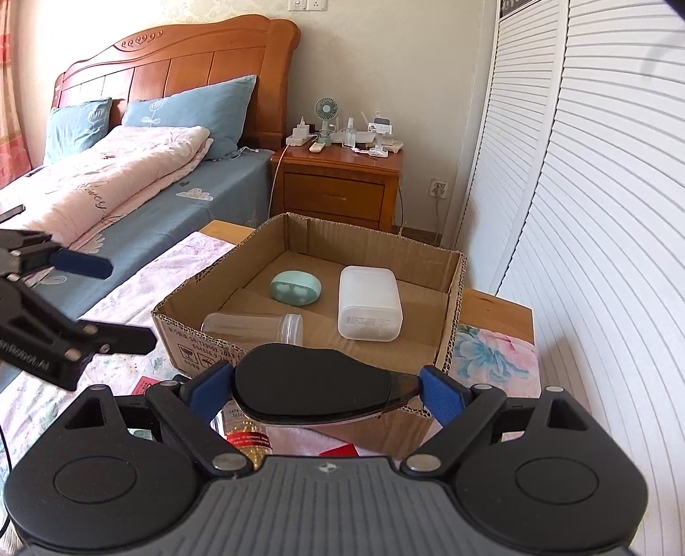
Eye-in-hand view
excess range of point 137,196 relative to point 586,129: 0.41 m
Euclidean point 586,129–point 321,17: 1.25 m
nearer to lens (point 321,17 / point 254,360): point 254,360
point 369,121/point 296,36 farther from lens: point 369,121
